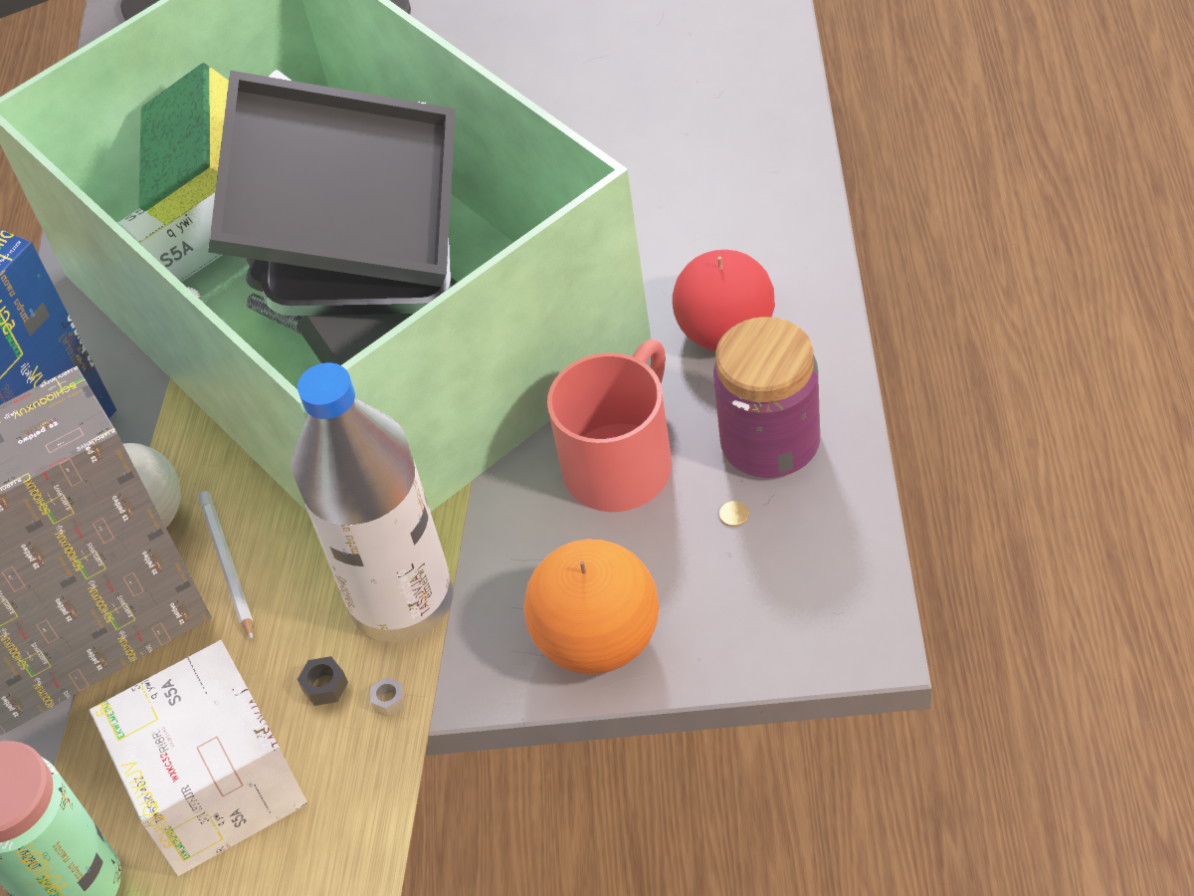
The photo places the jar located at (x=767, y=397) at a depth of 1.180 m.
In camera coordinates, pixel (x=141, y=1) has a depth of 1.618 m.
From where the picture was taken, the box located at (x=197, y=758) is about 1.083 m away.
Of the bottle located at (x=369, y=510) and the mug located at (x=611, y=411), the more distant from the viewpoint is the mug.
Pixel (x=141, y=1) and the bottle located at (x=369, y=510) sit about 0.720 m from each other.
